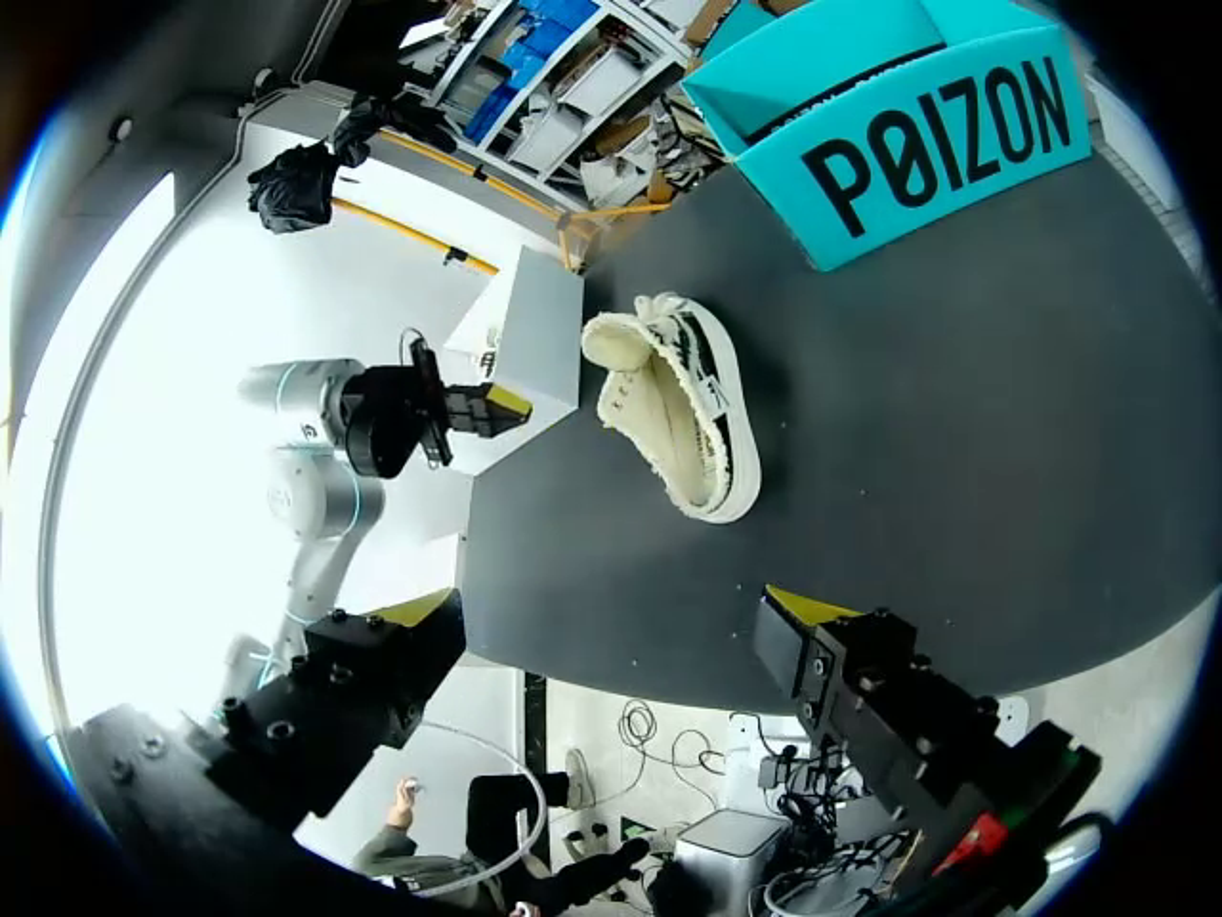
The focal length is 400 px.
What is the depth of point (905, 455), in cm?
23.5
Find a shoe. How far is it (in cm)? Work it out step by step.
Location: (680, 440)
Edges: (607, 427), (741, 396)
Apparent size = √((741 - 607)² + (427 - 396)²) = 138 px
True size ≈ 12.5 cm
Distance = focal length · true size / apparent size = 400 · 12.5 / 138 = 36.2 cm
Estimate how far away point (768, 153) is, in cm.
21.7
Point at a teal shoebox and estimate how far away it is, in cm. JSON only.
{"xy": [875, 163], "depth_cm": 19.8}
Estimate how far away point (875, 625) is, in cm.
7.1
